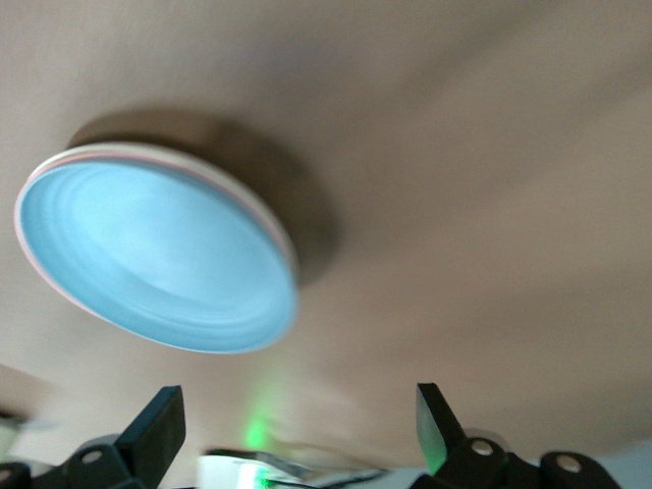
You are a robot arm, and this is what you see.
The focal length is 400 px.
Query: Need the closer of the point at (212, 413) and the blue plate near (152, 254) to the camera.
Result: The blue plate near (152, 254)
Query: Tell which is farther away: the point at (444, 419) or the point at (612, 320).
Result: The point at (612, 320)
